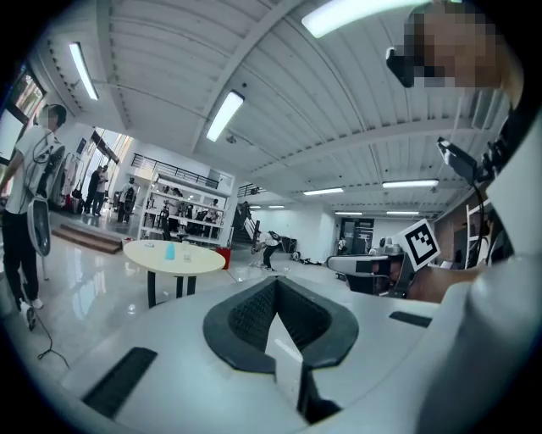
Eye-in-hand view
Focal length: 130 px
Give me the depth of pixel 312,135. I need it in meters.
Around 2.00 m.
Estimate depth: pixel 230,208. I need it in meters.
Around 3.49 m.
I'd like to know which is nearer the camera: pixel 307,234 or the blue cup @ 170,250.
The blue cup @ 170,250.
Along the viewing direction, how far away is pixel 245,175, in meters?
Around 4.03 m.
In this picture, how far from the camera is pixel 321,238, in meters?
Around 5.40 m.
